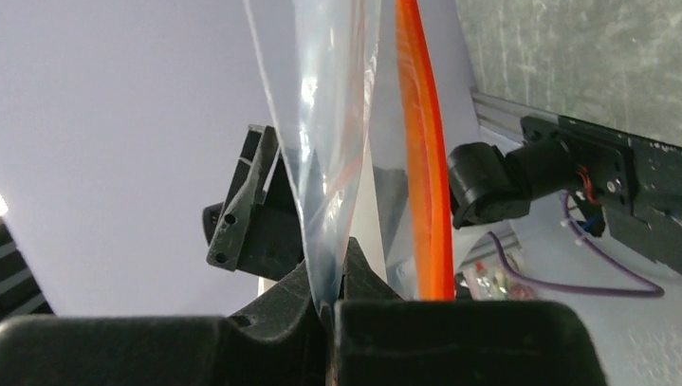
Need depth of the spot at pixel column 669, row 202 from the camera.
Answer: 326 mm
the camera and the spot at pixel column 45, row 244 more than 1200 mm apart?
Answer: no
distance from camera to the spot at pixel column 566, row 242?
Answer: 555 mm
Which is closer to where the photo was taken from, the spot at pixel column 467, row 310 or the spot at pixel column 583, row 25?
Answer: the spot at pixel column 467, row 310
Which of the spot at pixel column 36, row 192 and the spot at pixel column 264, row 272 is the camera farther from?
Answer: the spot at pixel column 36, row 192
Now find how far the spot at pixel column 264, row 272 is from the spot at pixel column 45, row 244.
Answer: 680 mm
